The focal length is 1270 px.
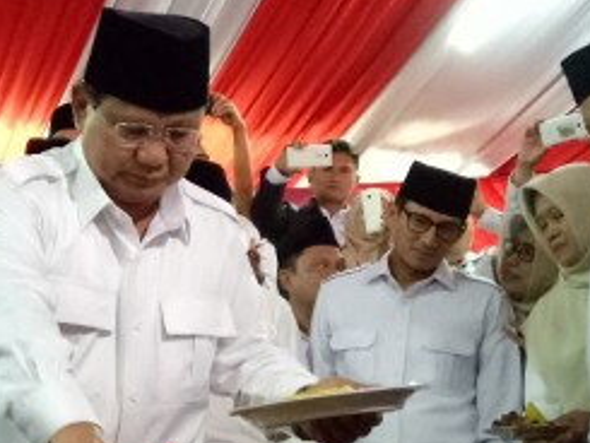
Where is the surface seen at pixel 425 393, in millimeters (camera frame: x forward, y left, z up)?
(3557, -355, -476)

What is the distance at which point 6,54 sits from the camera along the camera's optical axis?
20.4 ft

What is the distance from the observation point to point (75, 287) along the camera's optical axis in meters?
2.09

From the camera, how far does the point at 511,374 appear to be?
3585 mm

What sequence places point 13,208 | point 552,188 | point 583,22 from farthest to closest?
point 583,22 → point 552,188 → point 13,208

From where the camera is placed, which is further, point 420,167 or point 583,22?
point 583,22

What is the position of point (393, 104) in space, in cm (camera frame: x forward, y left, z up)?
(730, -55, 66)

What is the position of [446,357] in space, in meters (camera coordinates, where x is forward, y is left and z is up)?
(3.60, -0.42, -0.38)

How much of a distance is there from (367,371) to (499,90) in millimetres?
3942

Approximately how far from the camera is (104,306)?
2.11 meters

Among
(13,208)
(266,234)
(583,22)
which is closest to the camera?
(13,208)

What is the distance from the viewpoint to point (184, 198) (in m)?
2.33

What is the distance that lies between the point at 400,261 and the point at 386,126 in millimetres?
3790

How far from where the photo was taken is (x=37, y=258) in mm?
2030

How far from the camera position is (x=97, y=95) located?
2.10m

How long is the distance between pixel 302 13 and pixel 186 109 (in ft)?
14.3

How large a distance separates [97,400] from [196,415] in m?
0.20

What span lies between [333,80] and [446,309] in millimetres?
3451

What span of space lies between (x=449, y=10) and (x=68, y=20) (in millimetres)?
1888

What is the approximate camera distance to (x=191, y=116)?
2.08 metres

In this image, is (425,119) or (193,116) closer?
(193,116)

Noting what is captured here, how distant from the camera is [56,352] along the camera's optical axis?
1.77 meters
